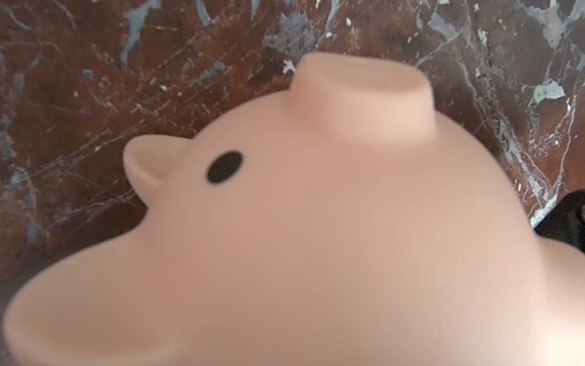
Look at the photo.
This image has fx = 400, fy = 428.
Camera-to-spot at (5, 256) range? I need it in centimeters.
In this image, the depth of the spot at (5, 256) is roughly 12.4cm.
Which one is more in the foreground, the spot at (29, 92) or the spot at (428, 245)?
In the depth comparison of the spot at (29, 92) and the spot at (428, 245), the closer one is the spot at (428, 245).
Let me know the depth of the spot at (338, 128). I need it in centimeters.
The spot at (338, 128) has a depth from the camera of 7.2cm.
The spot at (584, 21) is less than 10cm from camera, true? True or false?
false
